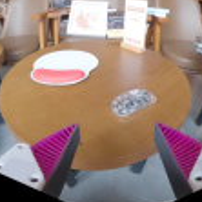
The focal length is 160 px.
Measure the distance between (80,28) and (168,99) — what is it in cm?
94.3

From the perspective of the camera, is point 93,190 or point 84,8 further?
point 84,8

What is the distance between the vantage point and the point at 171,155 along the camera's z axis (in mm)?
103

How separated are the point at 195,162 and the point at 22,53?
105.2 cm

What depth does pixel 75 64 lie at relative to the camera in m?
0.540

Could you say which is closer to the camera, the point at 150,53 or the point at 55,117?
the point at 55,117

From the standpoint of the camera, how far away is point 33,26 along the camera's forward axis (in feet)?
3.881

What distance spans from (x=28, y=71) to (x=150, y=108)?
402 mm

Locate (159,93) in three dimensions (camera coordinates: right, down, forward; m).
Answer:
(0.157, -0.016, 0.414)

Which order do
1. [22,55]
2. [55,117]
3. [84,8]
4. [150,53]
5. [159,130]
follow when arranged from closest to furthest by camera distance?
[159,130]
[55,117]
[150,53]
[22,55]
[84,8]

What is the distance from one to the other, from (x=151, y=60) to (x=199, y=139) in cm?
66.6

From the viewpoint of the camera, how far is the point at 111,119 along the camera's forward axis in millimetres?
348

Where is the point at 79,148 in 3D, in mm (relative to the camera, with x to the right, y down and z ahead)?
(-42, 91, 290)

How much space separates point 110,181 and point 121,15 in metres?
1.101

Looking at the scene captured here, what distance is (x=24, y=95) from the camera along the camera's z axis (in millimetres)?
400

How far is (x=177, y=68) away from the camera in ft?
1.720

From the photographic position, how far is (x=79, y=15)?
108.4 cm

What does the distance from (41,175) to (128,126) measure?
0.871 ft

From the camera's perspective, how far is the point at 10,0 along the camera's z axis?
1.092m

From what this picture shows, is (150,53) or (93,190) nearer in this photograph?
(150,53)

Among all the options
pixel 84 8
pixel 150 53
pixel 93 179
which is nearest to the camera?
pixel 150 53

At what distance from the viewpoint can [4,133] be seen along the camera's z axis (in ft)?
2.946

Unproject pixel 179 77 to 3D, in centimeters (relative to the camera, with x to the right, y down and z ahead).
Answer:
(25.6, -6.9, 47.6)
